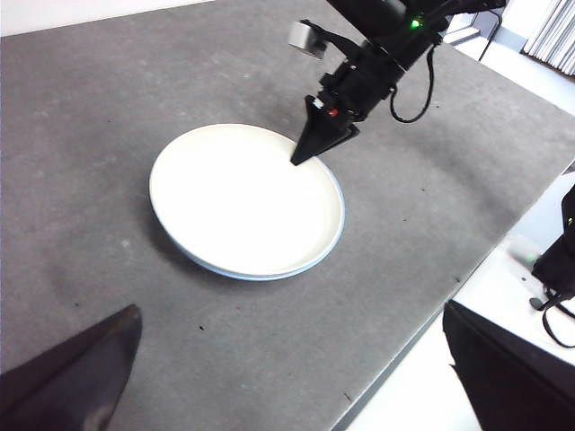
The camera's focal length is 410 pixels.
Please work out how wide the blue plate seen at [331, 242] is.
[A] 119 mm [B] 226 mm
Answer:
B
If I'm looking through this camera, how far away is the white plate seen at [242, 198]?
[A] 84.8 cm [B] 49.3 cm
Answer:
B
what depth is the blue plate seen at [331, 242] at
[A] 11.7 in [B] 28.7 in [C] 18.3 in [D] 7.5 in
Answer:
C
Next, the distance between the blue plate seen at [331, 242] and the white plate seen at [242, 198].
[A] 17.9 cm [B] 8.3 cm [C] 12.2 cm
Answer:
C
